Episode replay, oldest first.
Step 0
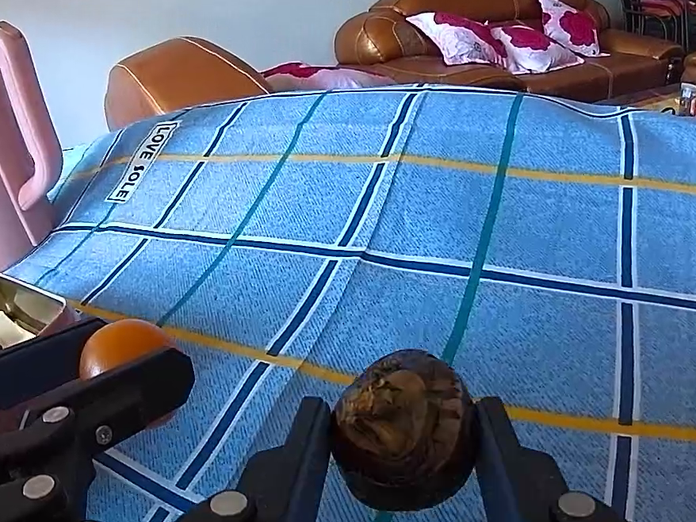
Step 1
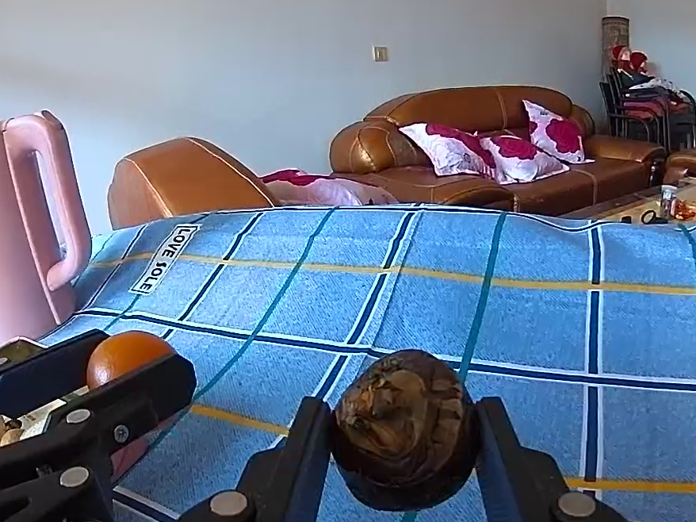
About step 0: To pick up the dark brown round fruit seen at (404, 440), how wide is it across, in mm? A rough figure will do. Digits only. 35
